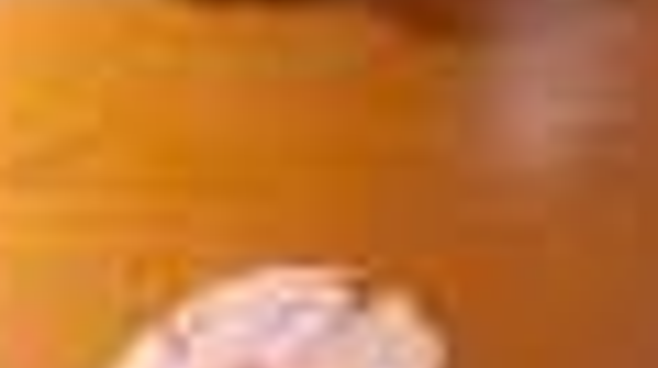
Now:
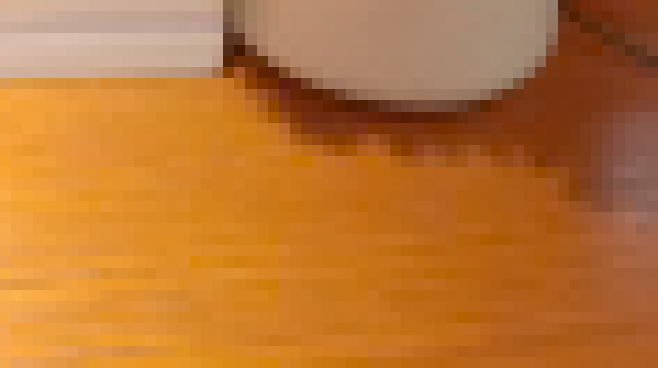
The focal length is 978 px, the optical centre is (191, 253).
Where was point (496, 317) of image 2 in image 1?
[334, 100]
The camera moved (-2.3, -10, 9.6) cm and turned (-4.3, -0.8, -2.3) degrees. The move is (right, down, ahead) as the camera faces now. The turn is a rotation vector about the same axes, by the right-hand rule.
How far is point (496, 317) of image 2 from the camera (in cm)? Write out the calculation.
Same point in image 1: (334, 100)
Lens distortion: too large to triangulate
Depth by eye: about 26.1 cm
